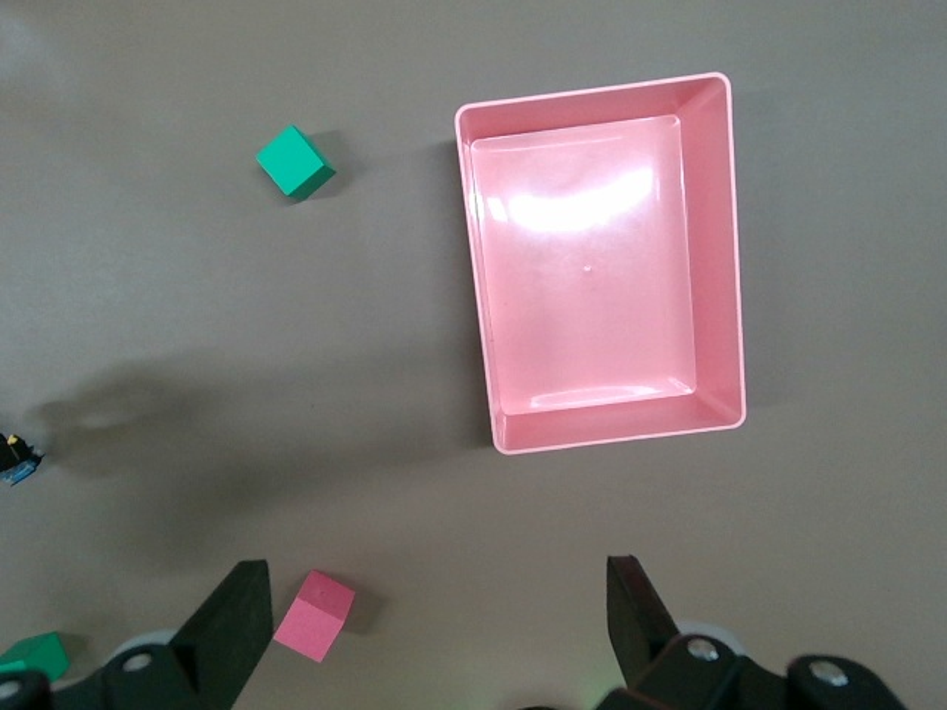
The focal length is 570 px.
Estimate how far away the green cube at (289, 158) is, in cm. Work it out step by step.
Physical span ≈ 5.8 cm
Edges: (274, 141), (316, 188)
Span in pixels = √((316 − 274)² + (188 − 141)²) = 63 px
Depth = focal length × physical span ÷ span in pixels = 570 × 5.8 ÷ 63 = 52.5 cm
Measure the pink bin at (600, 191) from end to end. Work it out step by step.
Physical span ≈ 32.7 cm
Edges: (591, 90), (633, 438)
Span in pixels = √((633 − 591)² + (438 − 90)²) = 351 px
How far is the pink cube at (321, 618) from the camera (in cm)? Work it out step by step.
Physical span ≈ 5.9 cm
Edges: (293, 604), (340, 629)
Span in pixels = √((340 − 293)² + (629 − 604)²) = 53 px
Depth = focal length × physical span ÷ span in pixels = 570 × 5.9 ÷ 53 = 63.5 cm
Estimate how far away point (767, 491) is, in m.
0.660
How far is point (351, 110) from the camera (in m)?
0.591
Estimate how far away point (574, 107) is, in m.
0.532
